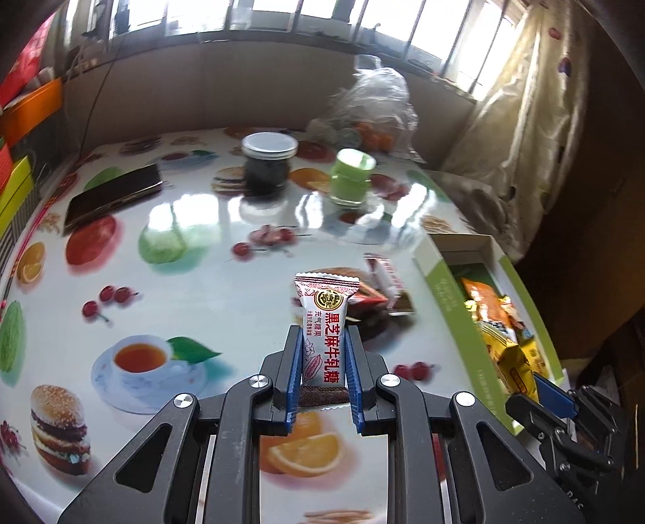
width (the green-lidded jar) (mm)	53
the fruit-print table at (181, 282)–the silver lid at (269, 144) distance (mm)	199
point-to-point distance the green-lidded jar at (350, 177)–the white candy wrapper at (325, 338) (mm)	236
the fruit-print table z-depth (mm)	203
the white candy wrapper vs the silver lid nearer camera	white candy wrapper
